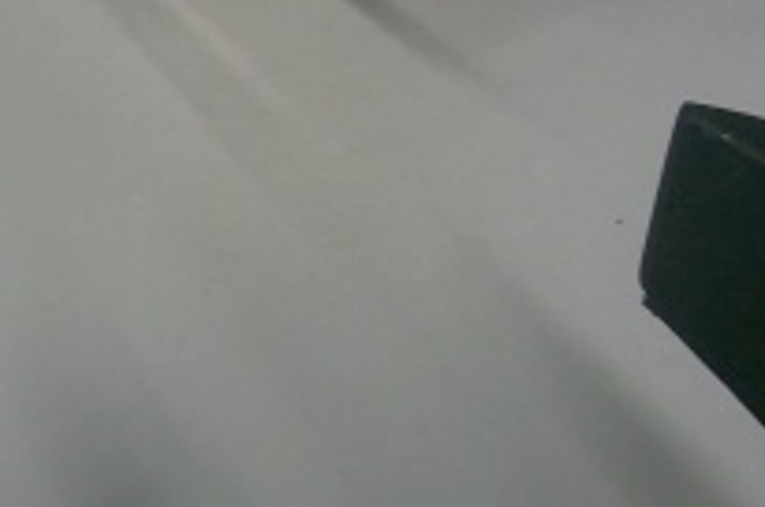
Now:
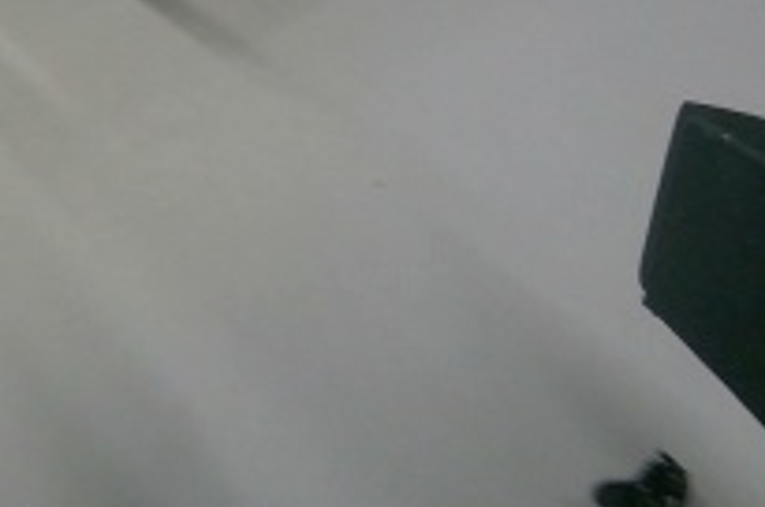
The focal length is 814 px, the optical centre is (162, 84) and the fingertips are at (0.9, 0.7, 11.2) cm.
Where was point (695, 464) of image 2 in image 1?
out of view
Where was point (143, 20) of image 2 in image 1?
[350, 21]
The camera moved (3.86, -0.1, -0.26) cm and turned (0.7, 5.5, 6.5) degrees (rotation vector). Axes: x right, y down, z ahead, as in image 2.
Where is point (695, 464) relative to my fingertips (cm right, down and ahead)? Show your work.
Same point in image 1: out of view, so can't triangulate
Depth ≈ 15.2 cm
Right of the camera ≈ 10.1 cm
Down from the camera ≈ 7.2 cm
From the fingertips = (right, down, depth) − fingertips = (10.1, 7.2, 15.2) − (0.9, 0.7, 11.2) = (9.2, 6.5, 4.0) cm
Between the fingers? no
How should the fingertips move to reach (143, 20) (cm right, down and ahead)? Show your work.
Same point in image 1: (350, 21)
Lens distortion: small
Corrected for the turn = (350, 21) rotated by (-0.7, -5.5, -6.5) degrees = (262, 16)
Parallax in x = 262 − 143 = 119 px
Pixels from centre = 262 − 162 = 100 px
Depth = (focal length × move right − pixels from centre × move ahead) / parallax = (814 × 3.86 − 100 × (-0.26)) / 119 = (3142.04 − (-26)) / 119 = 3168.04 / 119 = 26.6 cm
Right of the camera = (x − centre x) × depth / focal length = (143 − 162) × 26.6 / 814 = -0.6 cm
Down from the camera = (y − centre y) × depth / focal length = (20 − 84) × 26.6 / 814 = -2.1 cm
From the fingertips = (right, down, depth) − fingertips = (-0.6, -2.1, 26.6) − (0.9, 0.7, 11.2) = (-1.5, -2.8, 15.4) cm
Between the fingers? no
